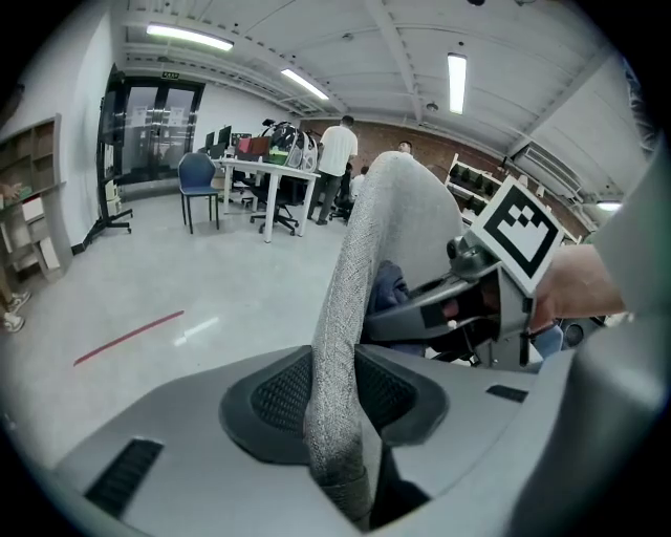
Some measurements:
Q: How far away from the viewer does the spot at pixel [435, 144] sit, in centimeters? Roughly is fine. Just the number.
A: 254
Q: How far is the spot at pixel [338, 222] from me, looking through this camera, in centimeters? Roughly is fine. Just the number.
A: 316
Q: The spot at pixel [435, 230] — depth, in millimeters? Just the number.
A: 226
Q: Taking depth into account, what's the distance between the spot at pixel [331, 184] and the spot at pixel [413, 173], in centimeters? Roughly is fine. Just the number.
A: 250
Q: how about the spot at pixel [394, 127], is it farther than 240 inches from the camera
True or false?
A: False
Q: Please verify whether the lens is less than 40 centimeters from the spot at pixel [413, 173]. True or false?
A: True
